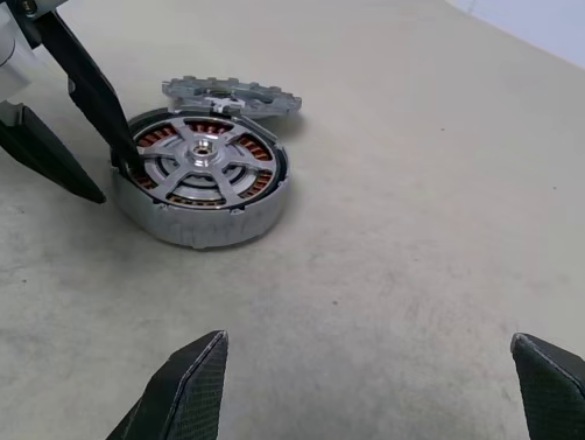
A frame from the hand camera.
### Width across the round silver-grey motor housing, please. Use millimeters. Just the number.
84

